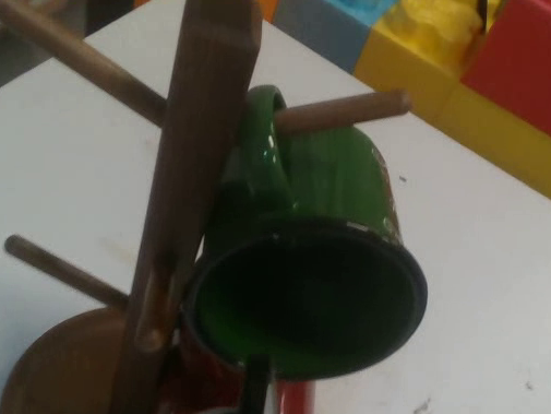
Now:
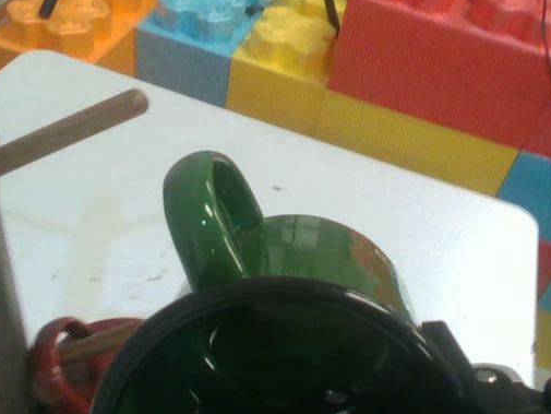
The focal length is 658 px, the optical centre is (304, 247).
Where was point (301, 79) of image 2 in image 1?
[437, 66]
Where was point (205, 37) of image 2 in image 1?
[350, 1]
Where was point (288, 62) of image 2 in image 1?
[428, 46]
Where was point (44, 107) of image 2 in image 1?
hidden
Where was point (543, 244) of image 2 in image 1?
out of view
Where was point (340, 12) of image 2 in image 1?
[492, 4]
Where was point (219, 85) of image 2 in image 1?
[352, 52]
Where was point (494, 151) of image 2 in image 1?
out of view
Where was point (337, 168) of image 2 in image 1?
[464, 171]
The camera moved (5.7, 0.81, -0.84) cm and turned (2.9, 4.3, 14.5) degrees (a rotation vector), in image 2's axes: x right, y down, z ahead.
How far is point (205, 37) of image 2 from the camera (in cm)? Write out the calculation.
Match in image 1: (350, 1)
Lens distortion: small
Corrected for the turn = (350, 1) rotated by (-2.9, -4.3, -14.5) degrees = (243, 40)
Shift in x = 243 - 205 = 38 px
Pixels from centre = 243 - 304 = -61 px
Depth = (focal length * move right - pixels from centre * move ahead) / shift = (658 * 5.7 - (-61) * (-0.84)) / 38 = (3750.6 - 51.24) / 38 = 3699.36 / 38 = 97.4 cm
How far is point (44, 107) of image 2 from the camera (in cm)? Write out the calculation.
Match in image 1: hidden, so can't triangulate
Depth ≈ 67.3 cm
